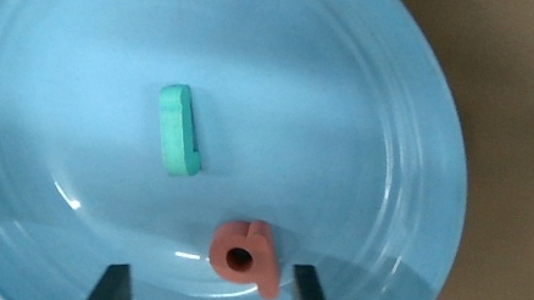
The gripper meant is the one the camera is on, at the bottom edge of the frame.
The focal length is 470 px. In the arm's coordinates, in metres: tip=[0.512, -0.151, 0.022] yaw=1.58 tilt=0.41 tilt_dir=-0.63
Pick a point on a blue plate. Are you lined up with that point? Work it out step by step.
Blue plate: pixel (31, 29)
Spot straight below the gripper: (224, 253)
Offset right in the picture ~ -0.072 m
Offset up in the picture ~ 0.083 m
Picture right, in the arm's axes = (cos(yaw), sin(yaw)) = (cos(1.58), sin(1.58)) = (-0.009, 1.000)
Picture up, in the arm's axes = (-sin(yaw), cos(yaw)) = (-1.000, -0.009)
Move = offset right * picture right + offset up * picture up = -0.072 * (-0.009, 1.000) + 0.083 * (-1.000, -0.009) = (-0.082, -0.073) m
Goal = tip + move = (0.512, -0.151) + (-0.082, -0.073) = (0.430, -0.224) m
Length of the move = sqrt((-0.082)**2 + (-0.073)**2) = 0.110 m
Lined up (within 0.02 m)? 0.110 >= 0.02, so no
